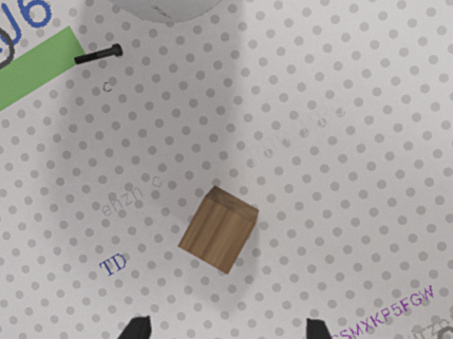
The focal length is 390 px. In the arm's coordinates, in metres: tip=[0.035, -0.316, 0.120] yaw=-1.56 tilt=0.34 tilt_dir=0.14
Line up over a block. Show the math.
Block: pixel (220, 229)
Where the gripper would land: (254, 226)
Error right in the picture ~ -0.013 m
Error up in the picture ~ 0.006 m
Picture right, in the arm's axes = (cos(yaw), sin(yaw)) = (cos(-1.56), sin(-1.56)) = (0.011, -1.000)
Picture up, in the arm's axes = (-sin(yaw), cos(yaw)) = (1.000, 0.011)
Move = error right * picture right + error up * picture up = -0.013 * (0.011, -1.000) + 0.006 * (1.000, 0.011) = (0.006, 0.013) m
New position = tip + move = (0.035, -0.316) + (0.006, 0.013) = (0.041, -0.303) m
Length of the move = sqrt(0.006**2 + 0.013**2) = 0.014 m
Lined up already (within 0.02 m)? 0.014 < 0.02, so yes
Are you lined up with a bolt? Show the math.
Bolt: pixel (99, 54)
Where the gripper would land: (254, 226)
Error right in the picture ~ -0.074 m
Error up in the picture ~ 0.084 m
Picture right, in the arm's axes = (cos(yaw), sin(yaw)) = (cos(-1.56), sin(-1.56)) = (0.011, -1.000)
Picture up, in the arm's axes = (-sin(yaw), cos(yaw)) = (1.000, 0.011)
Move = error right * picture right + error up * picture up = -0.074 * (0.011, -1.000) + 0.084 * (1.000, 0.011) = (0.083, 0.075) m
New position = tip + move = (0.035, -0.316) + (0.083, 0.075) = (0.118, -0.241) m
Length of the move = sqrt(0.083**2 + 0.075**2) = 0.112 m
Lined up (within 0.02 m)? 0.112 >= 0.02, so no
